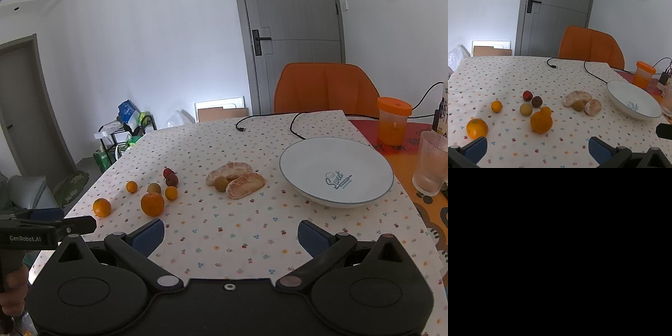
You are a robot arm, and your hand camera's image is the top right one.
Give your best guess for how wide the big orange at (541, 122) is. The real width of the big orange at (541, 122) is roughly 4.2 centimetres.
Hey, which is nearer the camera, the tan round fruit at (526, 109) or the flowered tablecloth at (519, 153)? Of the flowered tablecloth at (519, 153) and the tan round fruit at (526, 109), the one nearer the lens is the flowered tablecloth.
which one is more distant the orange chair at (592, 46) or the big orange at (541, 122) Seen from the camera, of the orange chair at (592, 46) and the big orange at (541, 122) the further one is the orange chair.
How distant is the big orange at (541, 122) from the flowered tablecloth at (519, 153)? The flowered tablecloth at (519, 153) and the big orange at (541, 122) are 6.9 centimetres apart.
